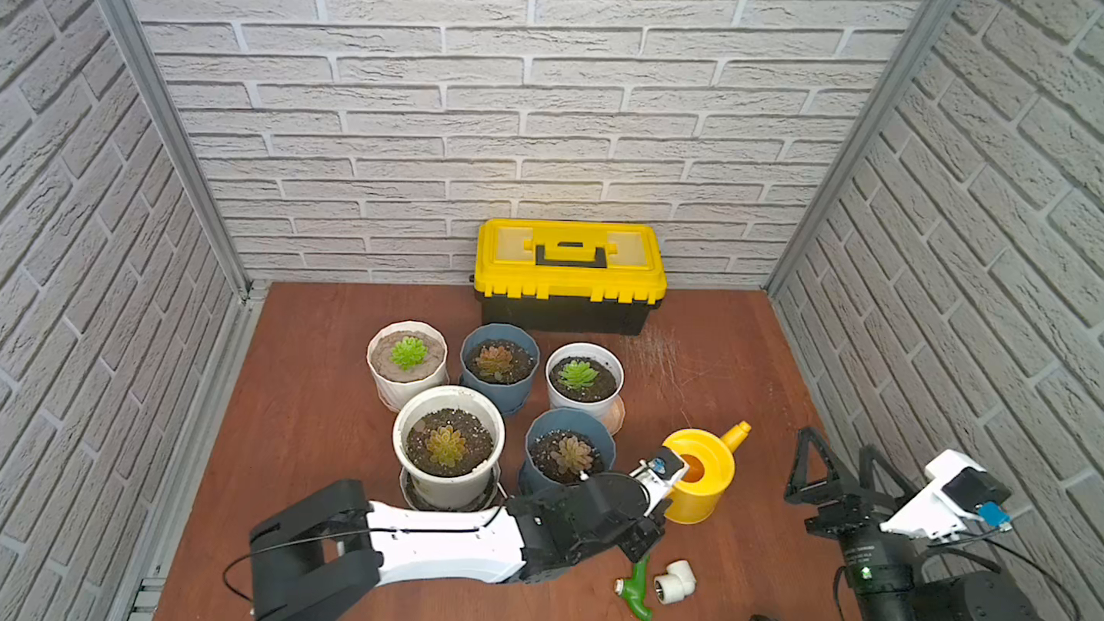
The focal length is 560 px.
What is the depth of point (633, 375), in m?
1.086
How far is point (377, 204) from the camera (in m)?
1.101
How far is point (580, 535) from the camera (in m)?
0.592
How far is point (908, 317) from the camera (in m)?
0.875
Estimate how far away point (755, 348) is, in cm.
112.3
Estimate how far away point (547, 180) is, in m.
1.074
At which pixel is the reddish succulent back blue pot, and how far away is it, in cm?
(494, 361), 96.4 cm
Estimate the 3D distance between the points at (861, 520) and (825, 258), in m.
0.748
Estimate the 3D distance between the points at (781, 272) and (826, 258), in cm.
13.0
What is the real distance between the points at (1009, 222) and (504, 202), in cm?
75.4
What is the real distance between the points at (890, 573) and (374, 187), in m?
0.958
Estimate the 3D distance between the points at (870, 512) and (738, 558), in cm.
42.4
